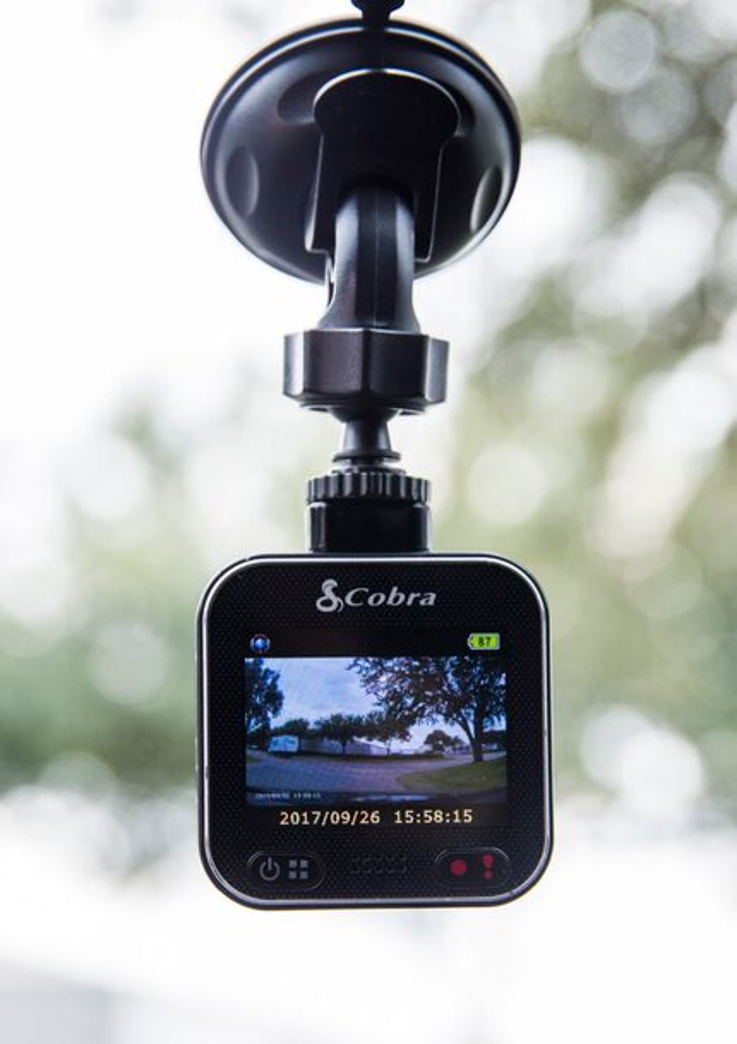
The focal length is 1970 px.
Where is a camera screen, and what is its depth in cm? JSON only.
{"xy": [374, 729], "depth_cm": 28.2}
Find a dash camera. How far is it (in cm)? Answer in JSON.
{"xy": [376, 731], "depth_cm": 28.2}
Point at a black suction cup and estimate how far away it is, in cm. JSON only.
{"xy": [312, 143], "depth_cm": 30.6}
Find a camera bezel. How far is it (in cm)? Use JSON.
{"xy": [383, 839], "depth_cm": 28.7}
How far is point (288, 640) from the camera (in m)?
0.287
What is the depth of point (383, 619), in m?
0.286
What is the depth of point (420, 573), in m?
0.287
